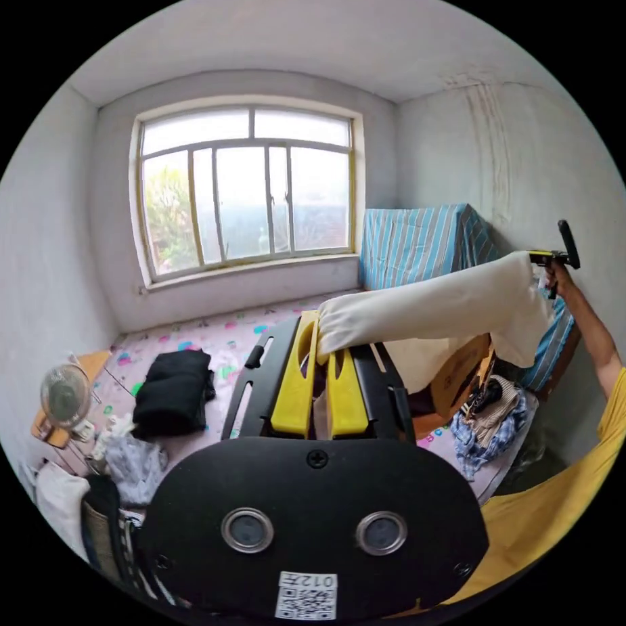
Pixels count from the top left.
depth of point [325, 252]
2.27 meters.
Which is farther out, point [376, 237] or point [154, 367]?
Point [376, 237].
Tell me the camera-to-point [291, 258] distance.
2.08 meters.
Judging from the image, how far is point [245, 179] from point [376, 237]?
1.52 meters.
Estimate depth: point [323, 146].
1.70 meters.
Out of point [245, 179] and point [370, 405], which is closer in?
Point [370, 405].
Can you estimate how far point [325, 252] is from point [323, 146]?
1.30 meters.
